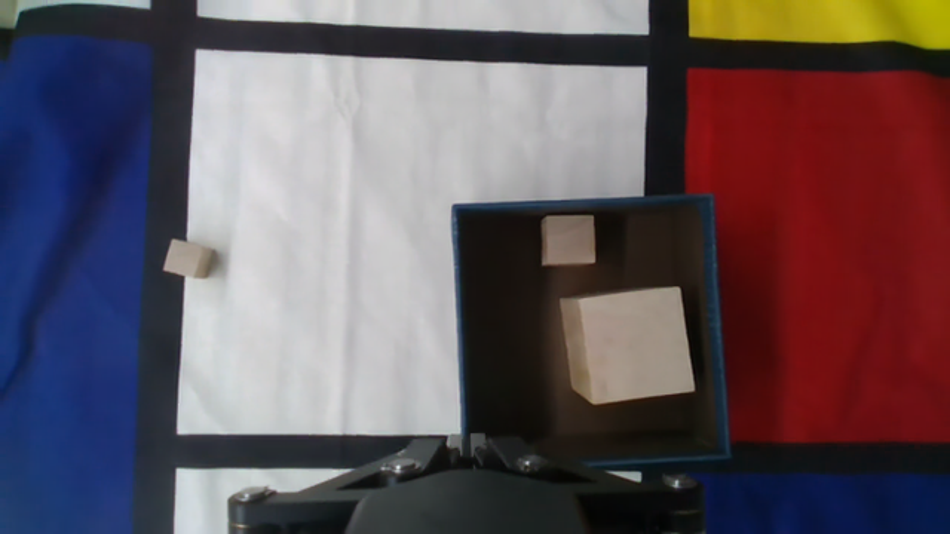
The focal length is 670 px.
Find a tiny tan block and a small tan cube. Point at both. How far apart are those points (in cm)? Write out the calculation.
Tiny tan block: pixel (569, 239), depth ~ 40.8 cm
Small tan cube: pixel (625, 327), depth ~ 37.5 cm
Gap across the image ~ 5.7 cm
Depth gap = 40.8 - 37.5 = 3.3 cm
Distance = sqrt(gap across the image**2 + depth gap**2) = sqrt(5.7**2 + 3.3**2) = 6.6 cm
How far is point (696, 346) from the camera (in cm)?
39.9
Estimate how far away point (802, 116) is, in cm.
45.1
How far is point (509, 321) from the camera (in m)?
0.430
